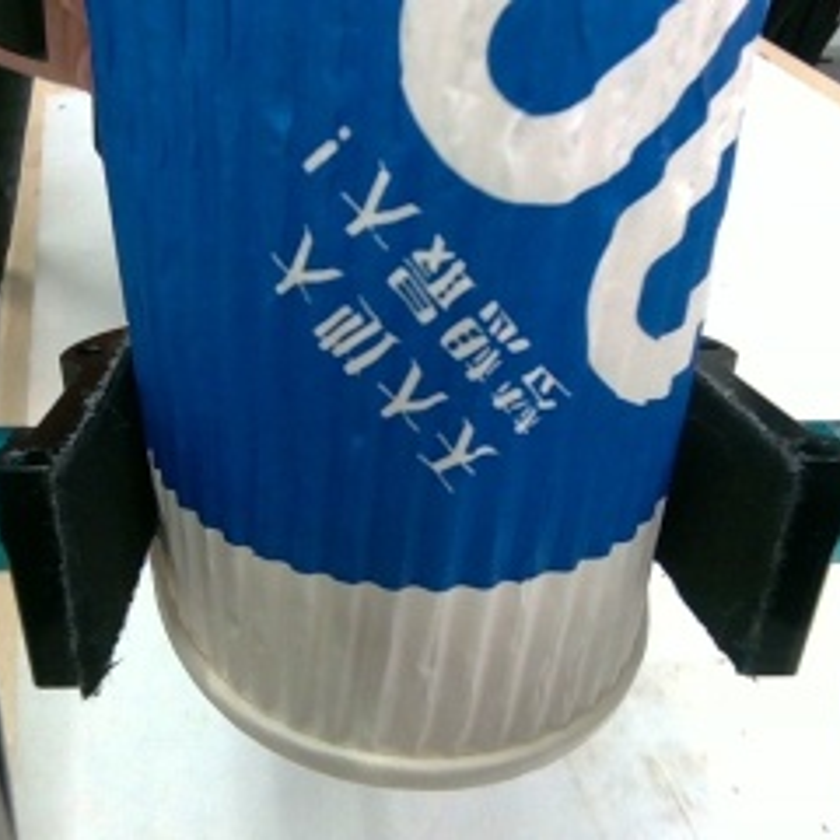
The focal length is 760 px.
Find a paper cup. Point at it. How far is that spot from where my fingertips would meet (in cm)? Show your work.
Where the fingertips would meet: at (389, 463), depth ≈ 11.2 cm
Paper cup: at (418, 176), depth ≈ 5.9 cm
Forward = object depth − fingertip depth = 5.9 − 11.2 = -5.3 cm
Right of the fingertips ≈ -0.2 cm
Down from the fingertips ≈ -2.5 cm
Straight-line distance = √(forward² + right² + down²) = √((-5.3)² + (-0.2)² + (-2.5)²) = 5.9 cm
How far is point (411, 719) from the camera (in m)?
0.083
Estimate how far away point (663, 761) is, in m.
0.202
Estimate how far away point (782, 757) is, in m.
0.203
